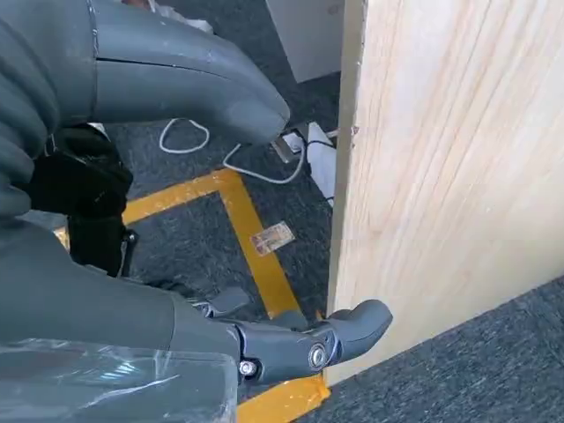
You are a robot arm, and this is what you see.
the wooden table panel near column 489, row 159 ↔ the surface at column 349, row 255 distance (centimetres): 13
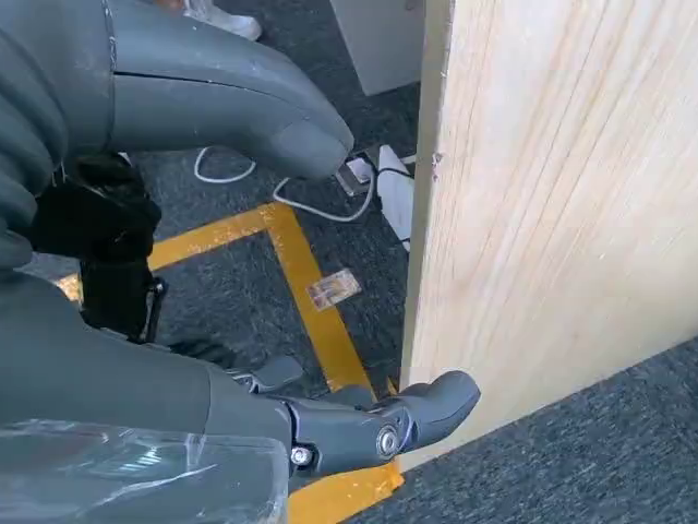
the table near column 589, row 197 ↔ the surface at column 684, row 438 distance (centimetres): 64
